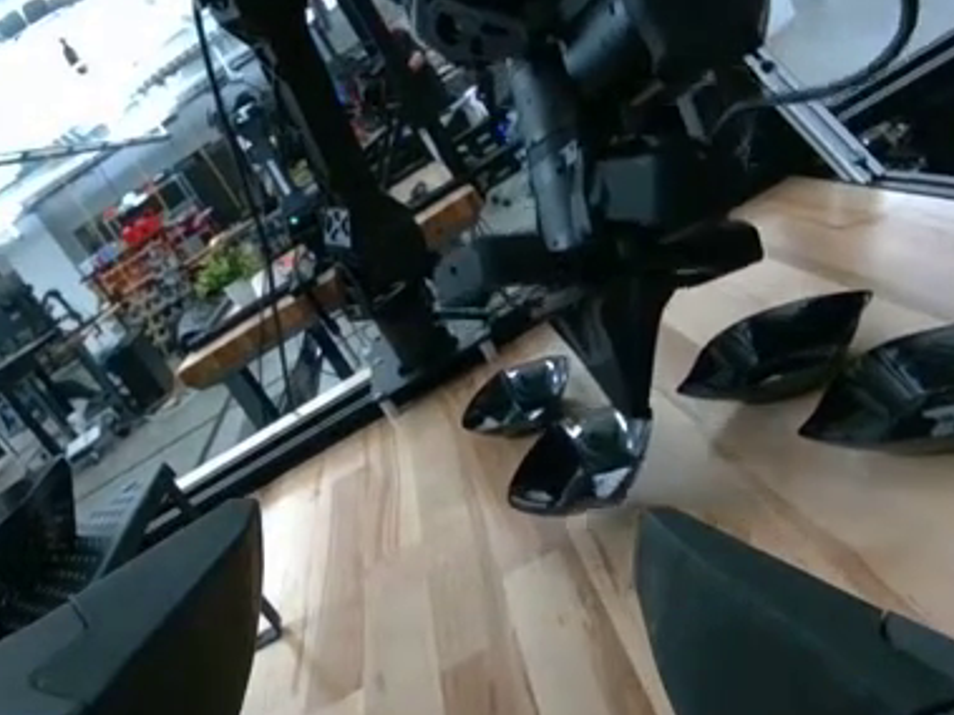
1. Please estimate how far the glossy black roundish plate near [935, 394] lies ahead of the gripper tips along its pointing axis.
0.25 m.
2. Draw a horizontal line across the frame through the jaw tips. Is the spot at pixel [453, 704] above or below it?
Below.
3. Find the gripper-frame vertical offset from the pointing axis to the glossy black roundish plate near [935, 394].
Down 0.06 m.
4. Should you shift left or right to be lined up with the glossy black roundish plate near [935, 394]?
Right.
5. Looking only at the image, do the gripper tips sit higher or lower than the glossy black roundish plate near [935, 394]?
Lower.
